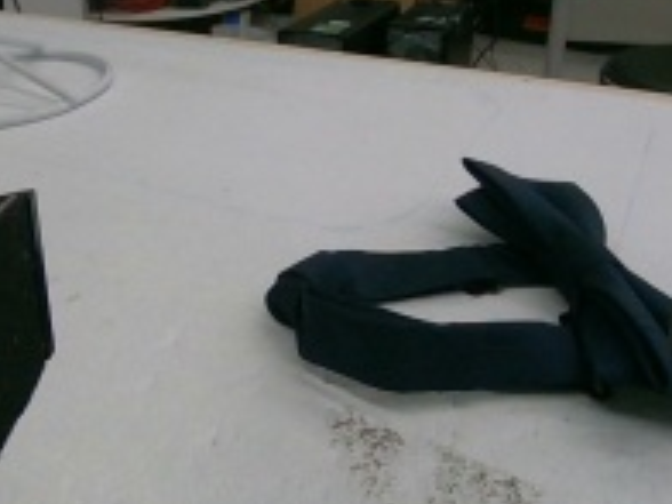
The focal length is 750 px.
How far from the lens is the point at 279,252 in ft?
0.85

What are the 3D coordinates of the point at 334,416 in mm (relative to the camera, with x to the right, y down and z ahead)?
(-1, 41, 190)

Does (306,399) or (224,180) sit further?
(224,180)

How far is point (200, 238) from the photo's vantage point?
268 mm

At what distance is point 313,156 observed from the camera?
1.082 ft

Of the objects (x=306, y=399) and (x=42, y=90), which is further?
(x=42, y=90)

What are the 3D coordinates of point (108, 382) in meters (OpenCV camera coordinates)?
(-0.062, 0.035, 0.200)

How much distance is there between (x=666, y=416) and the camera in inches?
7.56

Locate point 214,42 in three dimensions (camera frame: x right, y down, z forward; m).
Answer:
(-0.084, -0.144, 0.500)

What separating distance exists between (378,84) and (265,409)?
0.27 metres

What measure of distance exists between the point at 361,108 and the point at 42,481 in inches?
10.29

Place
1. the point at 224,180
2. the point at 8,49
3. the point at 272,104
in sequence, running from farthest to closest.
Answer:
the point at 8,49, the point at 272,104, the point at 224,180

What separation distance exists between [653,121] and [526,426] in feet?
0.75

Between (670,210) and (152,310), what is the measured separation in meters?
0.19

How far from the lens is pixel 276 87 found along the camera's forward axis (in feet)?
1.36

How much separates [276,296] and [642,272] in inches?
4.71

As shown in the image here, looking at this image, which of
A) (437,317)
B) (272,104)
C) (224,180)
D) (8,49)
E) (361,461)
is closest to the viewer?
(361,461)

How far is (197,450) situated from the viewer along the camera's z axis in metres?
0.18

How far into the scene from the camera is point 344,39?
1.63 meters

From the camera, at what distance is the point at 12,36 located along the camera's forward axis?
0.51m

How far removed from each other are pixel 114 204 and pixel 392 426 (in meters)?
0.16

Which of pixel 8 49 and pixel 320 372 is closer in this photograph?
pixel 320 372

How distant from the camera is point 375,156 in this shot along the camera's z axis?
1.081 ft
